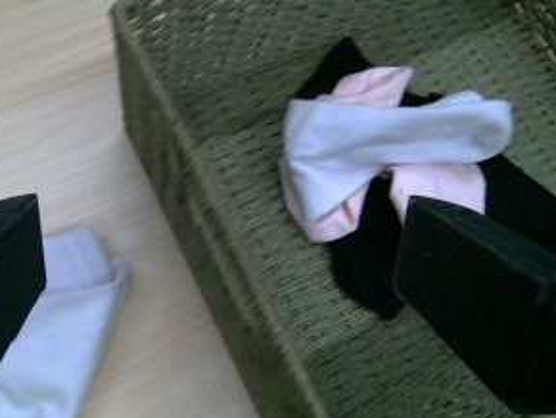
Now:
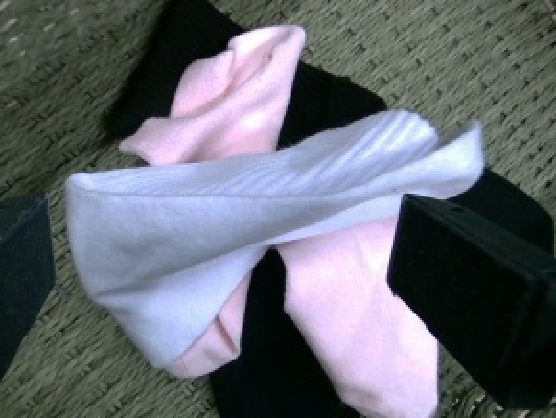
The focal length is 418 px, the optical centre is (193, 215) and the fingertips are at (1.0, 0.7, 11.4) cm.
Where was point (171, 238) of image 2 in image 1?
[343, 127]
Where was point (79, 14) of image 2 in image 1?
[294, 39]
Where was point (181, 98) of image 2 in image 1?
[338, 89]
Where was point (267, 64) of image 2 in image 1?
[389, 80]
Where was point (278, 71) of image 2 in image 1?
[396, 84]
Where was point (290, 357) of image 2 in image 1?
[385, 245]
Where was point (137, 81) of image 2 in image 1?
[311, 82]
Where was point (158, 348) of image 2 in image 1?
[314, 204]
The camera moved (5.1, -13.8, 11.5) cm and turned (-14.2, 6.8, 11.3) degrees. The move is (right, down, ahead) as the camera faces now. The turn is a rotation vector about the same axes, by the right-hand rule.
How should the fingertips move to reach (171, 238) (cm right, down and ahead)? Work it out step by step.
Match in image 1: (343, 127)
Lens distortion: small
With the camera's turn undone = (343, 127) rotated by (14.2, -6.8, -11.3) degrees = (269, -10)
Parallax in y = -10 - 238 = -248 px
Pixels from centre = -10 - 215 = -225 px
Depth = (focal length × move down - pixels from centre × move ahead) / parallax = (418 × (-13.8) - (-225) × 11.5) / (-248) = (-5768.4 - (-2587.5)) / (-248) = -3180.9 / (-248) = 12.8 cm
Right of the camera = (x - centre x) × depth / focal length = (171 - 193) × 12.8 / 418 = -0.7 cm
Down from the camera = (y - centre y) × depth / focal length = (238 - 215) × 12.8 / 418 = 0.7 cm
Offset = (right, down, depth) - fingertips = (-0.7, 0.7, 12.8) - (1.0, 0.7, 11.4) = (-1.7, 0.0, 1.4) cm
Between the fingers? maybe
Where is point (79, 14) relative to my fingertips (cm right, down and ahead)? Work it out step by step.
Match in image 1: (294, 39)
Lens distortion: small
With the camera's turn undone = (294, 39) rotated by (14.2, -6.8, -11.3) degrees = (202, -110)
Parallax in y = -110 - 14 = -124 px
Pixels from centre = -110 - 215 = -325 px
Depth = (focal length × move down - pixels from centre × move ahead) / parallax = (418 × (-13.8) - (-325) × 11.5) / (-124) = (-5768.4 - (-3737.5)) / (-124) = -2030.9 / (-124) = 16.4 cm
Right of the camera = (x - centre x) × depth / focal length = (79 - 193) × 16.4 / 418 = -4.5 cm
Down from the camera = (y - centre y) × depth / focal length = (14 - 215) × 16.4 / 418 = -7.9 cm
Offset = (right, down, depth) - fingertips = (-4.5, -7.9, 16.4) - (1.0, 0.7, 11.4) = (-5.5, -8.6, 5.0) cm
Between the fingers? no
